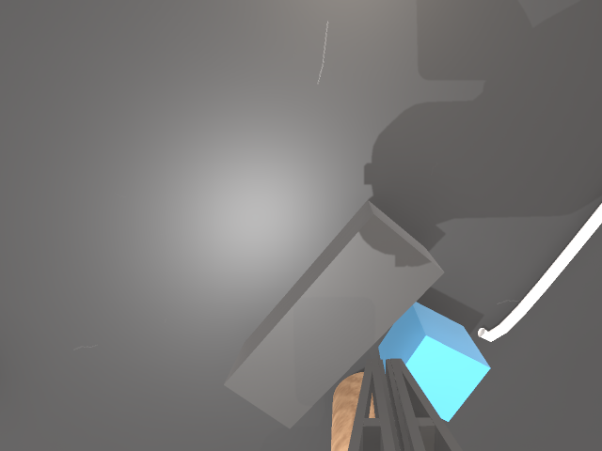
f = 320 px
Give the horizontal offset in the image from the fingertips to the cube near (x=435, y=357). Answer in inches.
Right by 1.2 inches
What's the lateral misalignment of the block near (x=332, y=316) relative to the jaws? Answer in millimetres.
Left by 15 millimetres
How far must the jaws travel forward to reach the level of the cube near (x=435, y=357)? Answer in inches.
Approximately 2.0 inches
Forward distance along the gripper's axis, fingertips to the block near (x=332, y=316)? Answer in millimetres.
Approximately 51 millimetres
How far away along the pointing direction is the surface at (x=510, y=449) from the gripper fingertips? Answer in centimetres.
Approximately 8.5 centimetres
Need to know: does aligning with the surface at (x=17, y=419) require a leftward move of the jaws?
Yes
